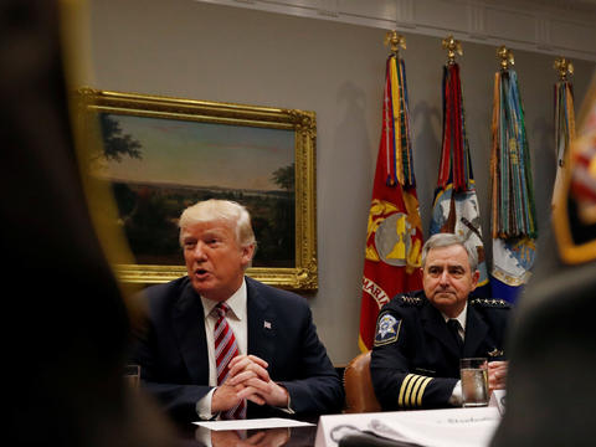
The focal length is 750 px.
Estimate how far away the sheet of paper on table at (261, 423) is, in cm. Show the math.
Edge pixels: (199, 426), (307, 422)
Physical span ~ 33.1 cm
Span in the image = sqrt((307 - 199)**2 + (426 - 422)**2) = 108 px
Distance from the camera = focal length * physical span / span in the image = 750 * 33.1 / 108 = 229.9 cm
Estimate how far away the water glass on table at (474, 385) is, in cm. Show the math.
Edge pixels: (473, 357), (475, 406)
Physical span ~ 16.4 cm
Span in the image = sqrt((475 - 473)**2 + (406 - 357)**2) = 49 px
Distance from the camera = focal length * physical span / span in the image = 750 * 16.4 / 49 = 251.0 cm
